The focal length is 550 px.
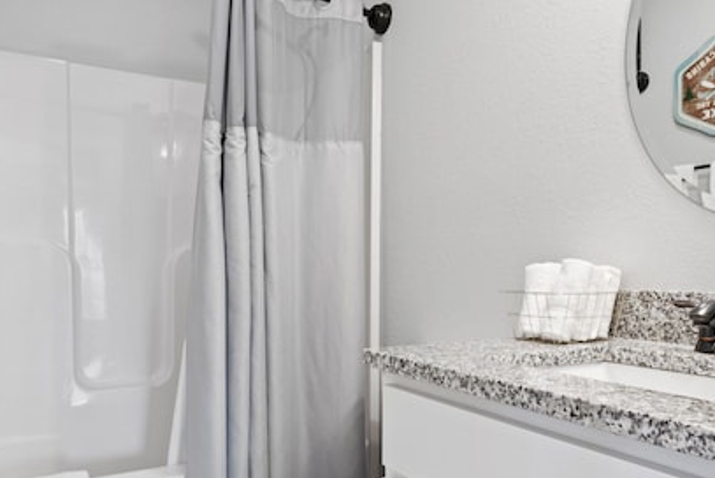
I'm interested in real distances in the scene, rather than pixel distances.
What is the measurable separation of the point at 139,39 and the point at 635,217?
2.22m

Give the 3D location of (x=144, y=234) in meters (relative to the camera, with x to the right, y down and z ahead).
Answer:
(-0.90, -0.01, 2.34)

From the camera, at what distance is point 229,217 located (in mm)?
1590

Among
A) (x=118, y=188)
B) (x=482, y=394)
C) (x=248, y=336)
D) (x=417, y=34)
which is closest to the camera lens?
(x=482, y=394)

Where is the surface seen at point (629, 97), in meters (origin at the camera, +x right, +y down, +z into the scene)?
(0.57, -0.29, 1.19)

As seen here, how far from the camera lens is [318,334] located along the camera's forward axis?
5.65 ft

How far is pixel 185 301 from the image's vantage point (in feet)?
7.72

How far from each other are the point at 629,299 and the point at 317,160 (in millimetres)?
1019

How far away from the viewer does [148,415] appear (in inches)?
88.3

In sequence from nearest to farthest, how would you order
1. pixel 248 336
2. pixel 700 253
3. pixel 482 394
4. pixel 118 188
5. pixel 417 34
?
pixel 482 394 < pixel 700 253 < pixel 248 336 < pixel 417 34 < pixel 118 188

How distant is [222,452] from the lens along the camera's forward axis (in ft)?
4.92

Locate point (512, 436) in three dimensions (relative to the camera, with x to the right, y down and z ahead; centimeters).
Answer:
(20, 25, 67)

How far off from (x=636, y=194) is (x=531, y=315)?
34 cm

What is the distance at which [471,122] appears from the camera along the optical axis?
161 cm

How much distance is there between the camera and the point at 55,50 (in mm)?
2323

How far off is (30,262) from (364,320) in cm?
135

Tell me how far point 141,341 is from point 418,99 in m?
1.49

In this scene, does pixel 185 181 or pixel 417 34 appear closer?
pixel 417 34

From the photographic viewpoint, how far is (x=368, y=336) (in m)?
1.92

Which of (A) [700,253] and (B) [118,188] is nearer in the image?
(A) [700,253]

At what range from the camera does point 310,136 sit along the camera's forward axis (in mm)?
1783

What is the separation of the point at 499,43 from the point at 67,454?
2119 mm

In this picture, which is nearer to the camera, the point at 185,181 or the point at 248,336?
the point at 248,336
